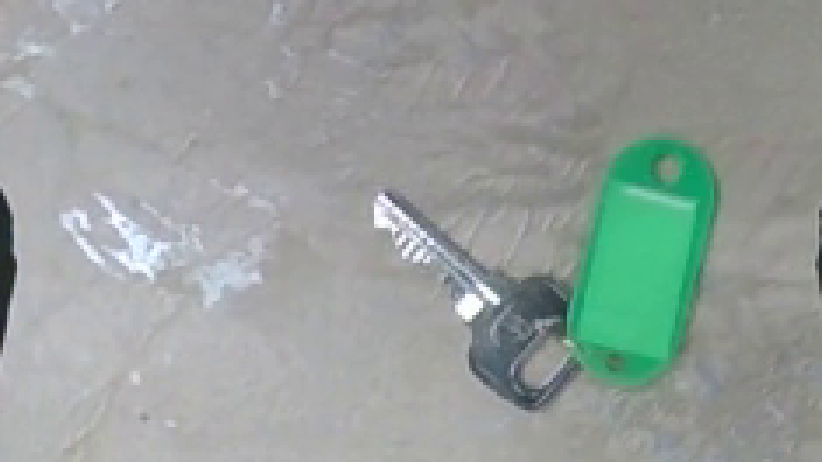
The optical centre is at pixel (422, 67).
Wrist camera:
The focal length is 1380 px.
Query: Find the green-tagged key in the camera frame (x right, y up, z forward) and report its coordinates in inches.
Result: [1.6, -1.9, 10.5]
